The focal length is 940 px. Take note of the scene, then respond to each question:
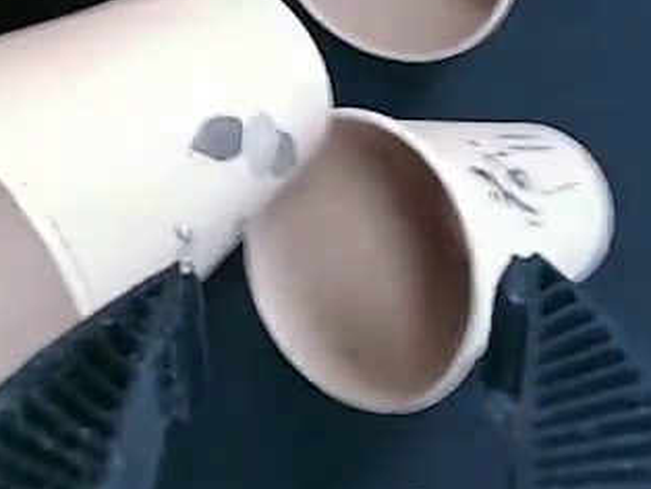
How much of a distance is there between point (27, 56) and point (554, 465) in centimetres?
11.4

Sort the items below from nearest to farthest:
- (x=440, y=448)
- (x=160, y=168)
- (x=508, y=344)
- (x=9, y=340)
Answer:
1. (x=508, y=344)
2. (x=160, y=168)
3. (x=9, y=340)
4. (x=440, y=448)

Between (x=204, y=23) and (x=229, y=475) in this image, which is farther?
(x=229, y=475)

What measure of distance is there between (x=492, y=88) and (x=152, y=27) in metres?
0.176

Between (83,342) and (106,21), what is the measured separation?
0.089 m

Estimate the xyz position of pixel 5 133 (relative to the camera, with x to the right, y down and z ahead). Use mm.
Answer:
(-51, -18, 147)

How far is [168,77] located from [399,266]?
0.358 feet

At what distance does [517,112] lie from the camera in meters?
0.340

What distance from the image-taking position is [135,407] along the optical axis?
4.16 inches

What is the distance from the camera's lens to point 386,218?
0.262 m

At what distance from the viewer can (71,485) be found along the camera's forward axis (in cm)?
9.3

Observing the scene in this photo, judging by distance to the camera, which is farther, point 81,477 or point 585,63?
point 585,63

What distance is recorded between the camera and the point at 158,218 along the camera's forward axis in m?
0.167

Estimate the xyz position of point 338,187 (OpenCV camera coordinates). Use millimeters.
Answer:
(4, -15, 252)

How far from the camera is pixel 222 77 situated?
183 mm

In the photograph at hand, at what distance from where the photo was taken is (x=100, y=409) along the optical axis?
0.103m

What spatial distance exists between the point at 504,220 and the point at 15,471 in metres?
0.145

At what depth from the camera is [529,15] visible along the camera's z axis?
345mm

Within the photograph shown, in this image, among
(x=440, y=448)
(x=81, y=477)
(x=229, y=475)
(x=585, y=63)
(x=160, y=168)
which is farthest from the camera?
(x=585, y=63)

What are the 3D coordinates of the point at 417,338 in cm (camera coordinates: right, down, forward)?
(2.4, 2.5, 25.1)

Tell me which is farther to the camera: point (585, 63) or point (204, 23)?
point (585, 63)

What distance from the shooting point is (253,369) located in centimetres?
25.6

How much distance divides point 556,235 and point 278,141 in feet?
0.263
